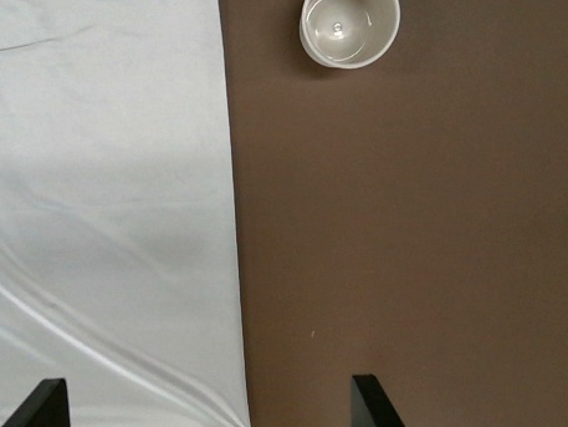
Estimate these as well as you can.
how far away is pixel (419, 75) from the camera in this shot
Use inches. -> 22.2in
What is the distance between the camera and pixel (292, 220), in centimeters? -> 59.9cm
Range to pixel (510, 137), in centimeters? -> 58.5cm
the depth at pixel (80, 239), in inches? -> 23.3in
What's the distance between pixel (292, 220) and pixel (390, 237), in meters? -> 0.123m
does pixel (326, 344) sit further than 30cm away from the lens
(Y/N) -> Y
